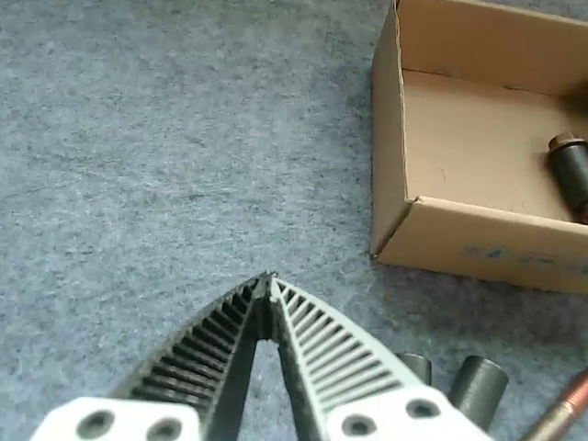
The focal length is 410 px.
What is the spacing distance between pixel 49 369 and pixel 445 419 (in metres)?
0.154

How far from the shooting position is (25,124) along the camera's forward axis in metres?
0.222

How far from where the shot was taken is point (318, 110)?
0.252 m

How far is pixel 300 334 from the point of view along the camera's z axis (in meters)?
0.102

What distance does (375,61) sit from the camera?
267 millimetres

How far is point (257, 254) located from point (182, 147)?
0.251ft

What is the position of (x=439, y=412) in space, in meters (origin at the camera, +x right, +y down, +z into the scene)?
(0.026, 0.035, 0.075)

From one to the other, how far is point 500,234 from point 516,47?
0.151 m

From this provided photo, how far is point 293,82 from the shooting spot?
0.263 metres

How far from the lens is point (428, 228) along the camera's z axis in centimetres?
16.9

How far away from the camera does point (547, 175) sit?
24.3 centimetres

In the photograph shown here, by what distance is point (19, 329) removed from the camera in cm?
16.9

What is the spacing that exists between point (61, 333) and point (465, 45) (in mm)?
267

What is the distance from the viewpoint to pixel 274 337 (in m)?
0.122

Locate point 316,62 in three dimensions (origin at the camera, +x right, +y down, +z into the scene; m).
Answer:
(0.015, -0.104, 0.274)

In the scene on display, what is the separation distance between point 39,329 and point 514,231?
195 millimetres

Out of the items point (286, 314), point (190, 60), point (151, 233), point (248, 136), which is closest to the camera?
point (286, 314)

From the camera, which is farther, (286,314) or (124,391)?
(286,314)

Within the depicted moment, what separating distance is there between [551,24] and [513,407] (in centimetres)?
21.0

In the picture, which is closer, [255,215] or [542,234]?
[542,234]

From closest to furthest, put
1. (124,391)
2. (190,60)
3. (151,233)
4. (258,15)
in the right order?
(124,391) < (151,233) < (190,60) < (258,15)

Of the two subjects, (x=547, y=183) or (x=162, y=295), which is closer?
(x=162, y=295)

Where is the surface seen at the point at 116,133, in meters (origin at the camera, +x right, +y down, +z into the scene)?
(-0.096, -0.047, 0.226)
